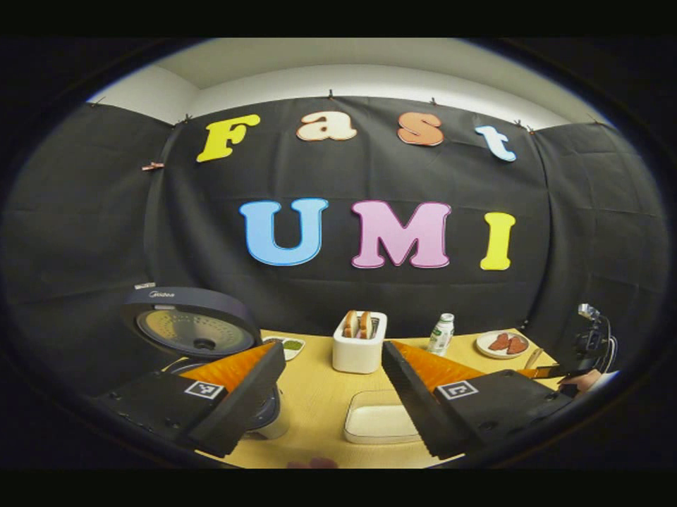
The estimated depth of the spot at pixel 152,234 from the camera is 792 mm.
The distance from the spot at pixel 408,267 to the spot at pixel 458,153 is 559 mm.
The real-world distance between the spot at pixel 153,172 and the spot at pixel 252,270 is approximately 772 mm.
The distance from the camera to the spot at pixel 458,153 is 713 mm.
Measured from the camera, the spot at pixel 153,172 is 742 mm away.
